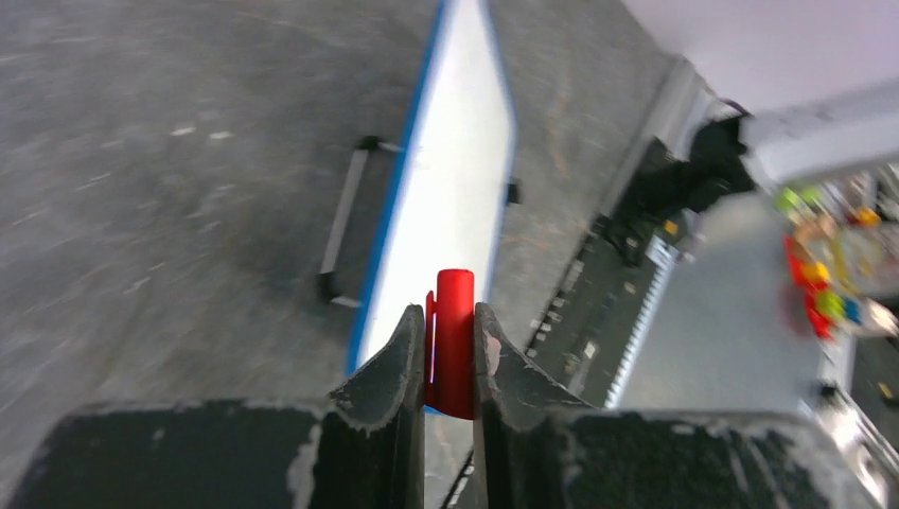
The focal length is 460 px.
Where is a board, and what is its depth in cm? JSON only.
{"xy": [451, 180], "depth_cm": 31.2}
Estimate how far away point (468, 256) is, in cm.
36.1
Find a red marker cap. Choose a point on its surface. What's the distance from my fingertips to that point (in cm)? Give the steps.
Where the fingertips would meet: pixel (450, 313), depth ≈ 14.9 cm
Red marker cap: pixel (454, 339), depth ≈ 11.1 cm
Ahead = object depth - fingertip depth = 11.1 - 14.9 = -3.8 cm
Right of the fingertips ≈ 0.1 cm
Down from the fingertips ≈ 0.2 cm
Distance = √(ahead² + right² + down²) = √((-3.8)² + 0.1² + 0.2²) = 3.8 cm
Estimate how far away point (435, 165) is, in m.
0.282
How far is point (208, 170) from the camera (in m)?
0.346
